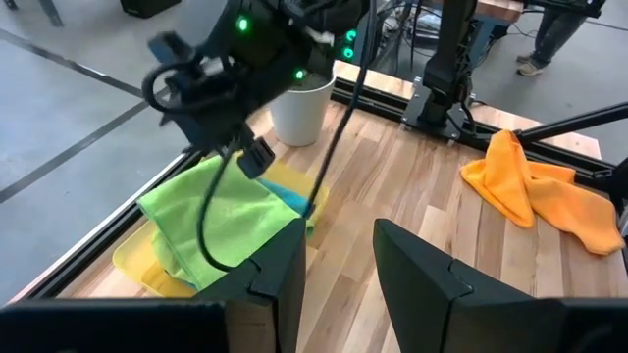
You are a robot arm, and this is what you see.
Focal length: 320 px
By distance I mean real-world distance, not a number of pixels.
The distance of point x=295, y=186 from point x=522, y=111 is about 2.4 m.
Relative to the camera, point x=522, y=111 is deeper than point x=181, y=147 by 0.4 m.
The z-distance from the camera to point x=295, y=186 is 0.5 m.
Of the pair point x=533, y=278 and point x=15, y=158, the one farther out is point x=15, y=158.
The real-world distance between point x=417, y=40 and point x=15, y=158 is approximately 2.9 m.
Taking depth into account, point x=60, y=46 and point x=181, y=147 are 1.7 m apart.
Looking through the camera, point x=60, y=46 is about 2.6 m away.
